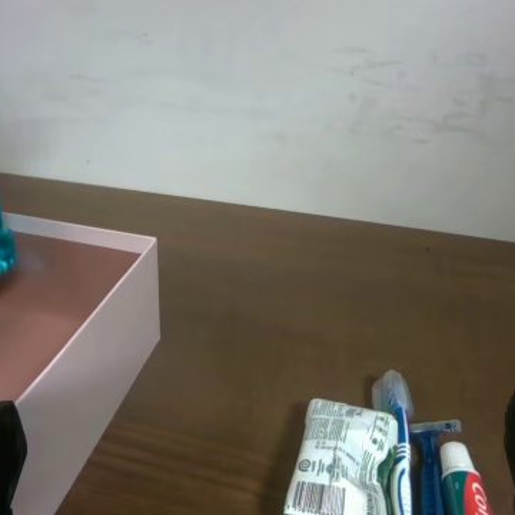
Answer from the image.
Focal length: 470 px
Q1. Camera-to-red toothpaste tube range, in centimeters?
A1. 25.3 centimetres

